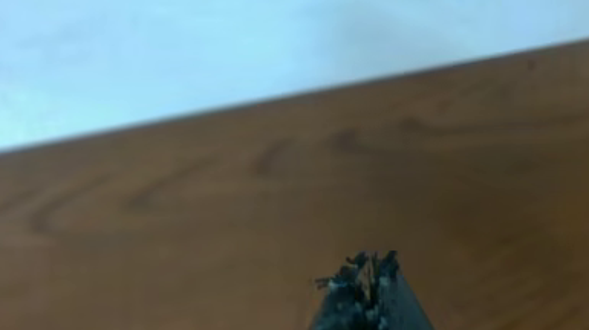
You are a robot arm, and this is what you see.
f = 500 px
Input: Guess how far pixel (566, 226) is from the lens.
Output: The depth is 0.449 meters.
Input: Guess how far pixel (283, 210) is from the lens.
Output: The depth is 0.513 meters.
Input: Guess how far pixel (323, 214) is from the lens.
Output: The depth is 0.502 meters.
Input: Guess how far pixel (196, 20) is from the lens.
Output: The depth is 0.487 meters.
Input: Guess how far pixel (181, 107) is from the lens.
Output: The depth is 0.585 meters.
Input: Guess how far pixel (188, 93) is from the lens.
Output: The depth is 0.568 meters.
